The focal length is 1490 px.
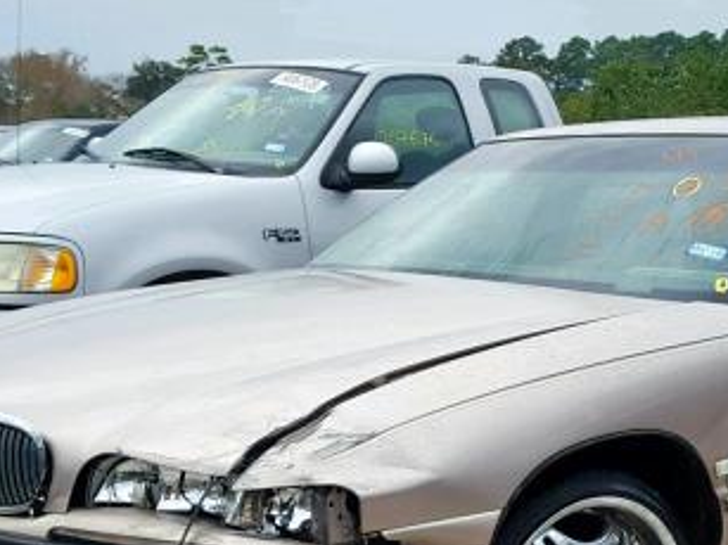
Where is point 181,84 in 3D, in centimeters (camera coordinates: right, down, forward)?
(-89, -93, 758)

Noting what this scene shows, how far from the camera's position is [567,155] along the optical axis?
4547 millimetres

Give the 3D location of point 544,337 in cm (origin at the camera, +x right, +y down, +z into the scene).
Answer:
(40, 15, 333)

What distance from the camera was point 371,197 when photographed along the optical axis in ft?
22.0

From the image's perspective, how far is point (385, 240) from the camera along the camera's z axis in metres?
4.57

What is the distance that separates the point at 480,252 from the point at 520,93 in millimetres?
3596

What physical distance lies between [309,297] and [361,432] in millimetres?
1126

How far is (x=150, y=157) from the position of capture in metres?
6.90

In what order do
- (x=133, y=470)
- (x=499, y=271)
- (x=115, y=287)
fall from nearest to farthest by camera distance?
(x=133, y=470) → (x=499, y=271) → (x=115, y=287)

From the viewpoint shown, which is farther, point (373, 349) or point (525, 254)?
point (525, 254)

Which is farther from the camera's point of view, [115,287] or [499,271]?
[115,287]

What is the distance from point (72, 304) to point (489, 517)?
62.2 inches

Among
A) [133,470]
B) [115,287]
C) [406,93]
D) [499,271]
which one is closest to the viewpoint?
[133,470]

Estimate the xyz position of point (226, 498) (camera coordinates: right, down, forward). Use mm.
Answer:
(-256, 423, 2798)

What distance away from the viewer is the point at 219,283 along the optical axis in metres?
4.34

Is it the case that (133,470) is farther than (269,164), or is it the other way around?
(269,164)

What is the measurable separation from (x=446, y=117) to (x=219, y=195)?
1.48 m

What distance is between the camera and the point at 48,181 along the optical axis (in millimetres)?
6402

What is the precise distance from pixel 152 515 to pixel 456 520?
576mm

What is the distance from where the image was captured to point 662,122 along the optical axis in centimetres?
469

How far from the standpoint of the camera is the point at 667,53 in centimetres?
7088

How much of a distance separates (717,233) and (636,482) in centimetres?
93

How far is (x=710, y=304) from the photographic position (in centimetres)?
369
